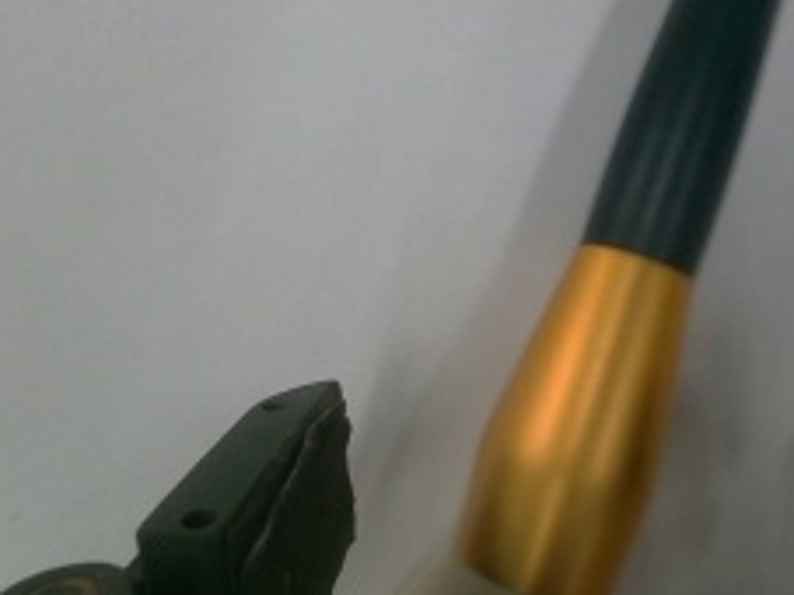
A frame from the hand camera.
### Which direction, left or right, would a camera pan that heads away from the gold ferrule?
left

### Turning the image 90 degrees counterclockwise, in which half would the gold ferrule land, bottom or top?
top

